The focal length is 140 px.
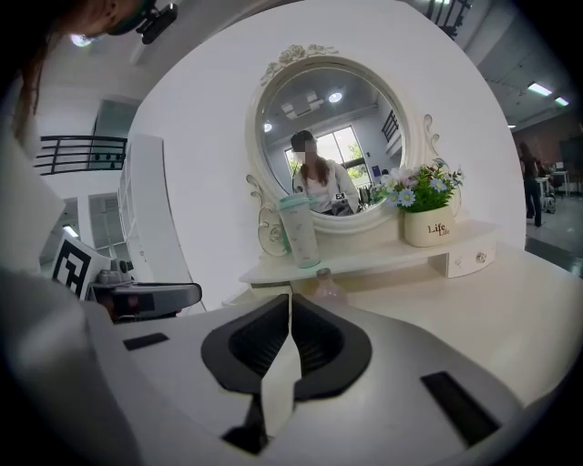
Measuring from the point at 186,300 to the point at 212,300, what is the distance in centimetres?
85.0

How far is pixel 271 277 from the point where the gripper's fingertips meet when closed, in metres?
0.260

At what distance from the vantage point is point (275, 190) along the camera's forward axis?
42.2 cm

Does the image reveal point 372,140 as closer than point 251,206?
Yes

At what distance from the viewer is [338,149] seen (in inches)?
14.38

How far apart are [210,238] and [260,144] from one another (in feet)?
1.674

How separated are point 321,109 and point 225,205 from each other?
51.9 centimetres

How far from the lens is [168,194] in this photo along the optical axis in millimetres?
769

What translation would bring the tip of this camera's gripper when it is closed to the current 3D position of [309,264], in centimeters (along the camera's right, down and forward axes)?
(5.0, 3.5, 23.9)

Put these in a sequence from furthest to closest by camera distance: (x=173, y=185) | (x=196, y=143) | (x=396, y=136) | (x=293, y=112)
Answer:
(x=173, y=185) > (x=196, y=143) > (x=293, y=112) > (x=396, y=136)

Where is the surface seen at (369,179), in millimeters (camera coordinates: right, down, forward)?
(218, -144, 350)

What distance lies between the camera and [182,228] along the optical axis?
2.473 ft

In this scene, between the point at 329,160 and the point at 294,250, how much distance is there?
284mm

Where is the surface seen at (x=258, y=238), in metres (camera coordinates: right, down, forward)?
(-0.133, 0.030, 0.529)

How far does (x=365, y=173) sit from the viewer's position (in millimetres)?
351

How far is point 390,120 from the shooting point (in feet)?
0.953

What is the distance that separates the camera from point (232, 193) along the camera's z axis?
0.534m

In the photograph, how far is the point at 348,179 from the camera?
1.222 feet

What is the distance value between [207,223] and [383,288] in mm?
769

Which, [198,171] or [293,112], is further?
[198,171]

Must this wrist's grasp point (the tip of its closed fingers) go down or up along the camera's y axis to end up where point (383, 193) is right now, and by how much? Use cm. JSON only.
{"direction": "up", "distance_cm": 14.0}

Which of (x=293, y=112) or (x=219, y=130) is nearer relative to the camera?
(x=293, y=112)

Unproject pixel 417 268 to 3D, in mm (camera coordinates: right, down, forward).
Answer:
(350, 108, 300)

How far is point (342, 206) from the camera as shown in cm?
38.4

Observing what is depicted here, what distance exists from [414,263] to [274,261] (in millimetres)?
442

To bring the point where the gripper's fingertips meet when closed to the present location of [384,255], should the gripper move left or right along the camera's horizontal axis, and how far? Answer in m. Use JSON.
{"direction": "right", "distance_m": 0.223}

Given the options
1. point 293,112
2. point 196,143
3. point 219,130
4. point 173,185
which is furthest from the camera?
point 173,185
